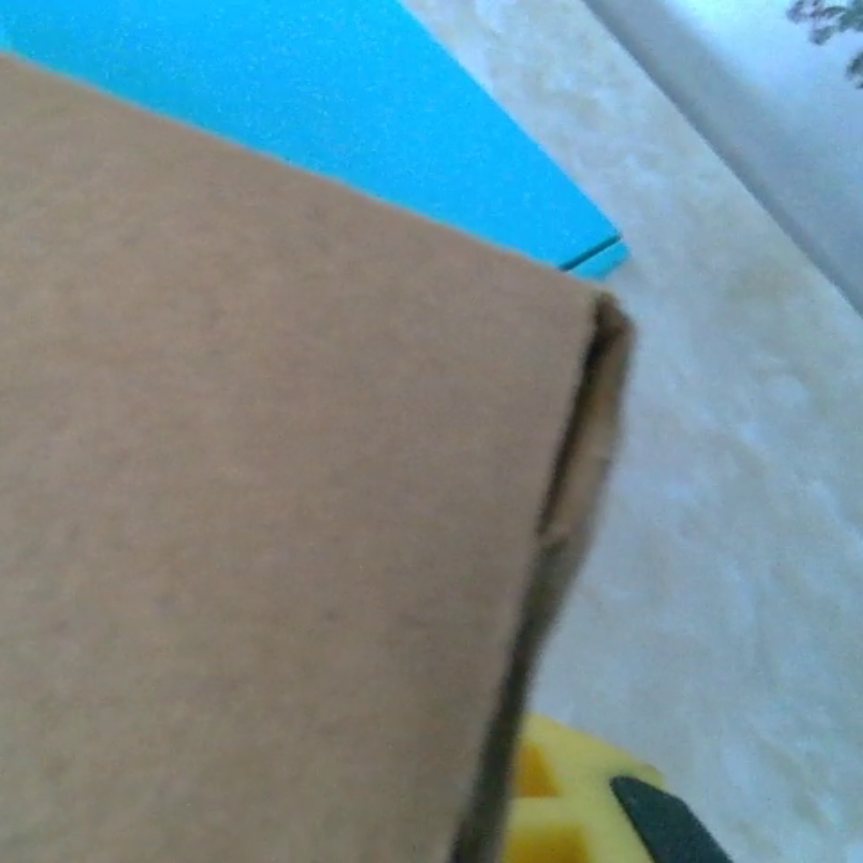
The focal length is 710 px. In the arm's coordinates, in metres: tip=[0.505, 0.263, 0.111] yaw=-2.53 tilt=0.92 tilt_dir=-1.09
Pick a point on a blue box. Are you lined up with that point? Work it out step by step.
Blue box: at (338, 88)
Spot straight below the gripper: (270, 746)
Offset right in the picture: about 0.013 m
Offset up in the picture: about 0.193 m
Picture right, in the arm's axes = (cos(yaw), sin(yaw)) = (cos(-2.53), sin(-2.53)) = (-0.819, -0.574)
Picture up, in the arm's axes = (-sin(yaw), cos(yaw)) = (0.574, -0.819)
Move = offset right * picture right + offset up * picture up = 0.013 * (-0.819, -0.574) + 0.193 * (0.574, -0.819) = (0.100, -0.166) m
Target = tip + move = (0.505, 0.263) + (0.100, -0.166) = (0.605, 0.097) m
Distance to move = sqrt(0.100^2 + (-0.166)^2) = 0.194 m
Lined up (within 0.02 m)? 0.194 >= 0.02, so no
